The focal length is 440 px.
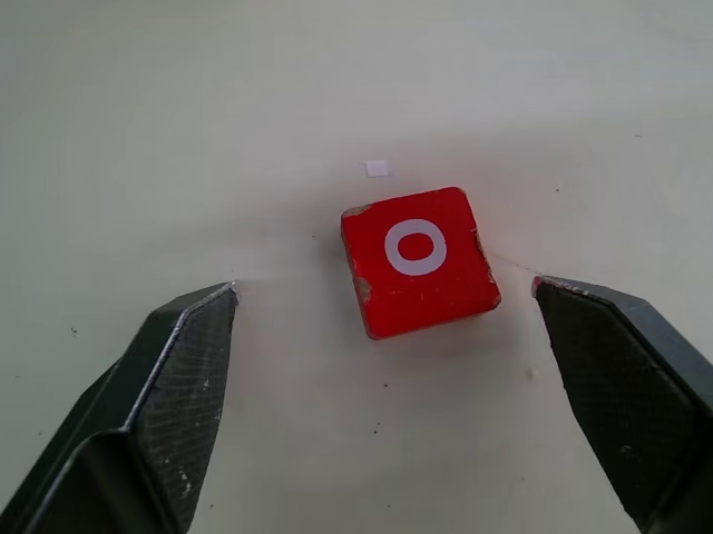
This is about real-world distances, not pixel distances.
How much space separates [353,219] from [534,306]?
1.89 inches

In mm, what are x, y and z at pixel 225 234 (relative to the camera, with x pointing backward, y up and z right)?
(-108, 8, -31)

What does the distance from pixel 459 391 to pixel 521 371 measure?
1.5cm

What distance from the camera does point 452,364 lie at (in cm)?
10.0

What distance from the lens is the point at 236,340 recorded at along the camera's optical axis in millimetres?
100

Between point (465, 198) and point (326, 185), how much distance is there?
3.5 cm

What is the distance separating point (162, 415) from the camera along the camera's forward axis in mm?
63

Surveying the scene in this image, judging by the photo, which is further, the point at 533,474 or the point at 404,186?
the point at 404,186

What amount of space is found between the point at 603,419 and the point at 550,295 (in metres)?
0.025

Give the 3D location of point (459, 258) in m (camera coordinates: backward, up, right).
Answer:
(-0.098, 0.002, 0.024)

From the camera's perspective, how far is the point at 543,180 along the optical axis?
115 millimetres

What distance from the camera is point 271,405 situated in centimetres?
9.4

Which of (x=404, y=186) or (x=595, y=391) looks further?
(x=404, y=186)

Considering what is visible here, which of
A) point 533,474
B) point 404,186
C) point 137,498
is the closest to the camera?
point 137,498

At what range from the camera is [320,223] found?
0.363 ft

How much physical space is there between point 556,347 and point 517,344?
0.014 metres

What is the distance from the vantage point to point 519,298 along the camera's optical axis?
0.345 feet

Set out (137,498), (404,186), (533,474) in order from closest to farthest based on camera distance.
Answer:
(137,498) → (533,474) → (404,186)

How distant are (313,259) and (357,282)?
0.62 inches

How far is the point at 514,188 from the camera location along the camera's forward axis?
4.50 inches

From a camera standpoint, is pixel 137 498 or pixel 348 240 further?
pixel 348 240

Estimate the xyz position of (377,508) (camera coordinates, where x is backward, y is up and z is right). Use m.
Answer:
(-0.087, -0.048, 0.005)

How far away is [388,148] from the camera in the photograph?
0.118 m
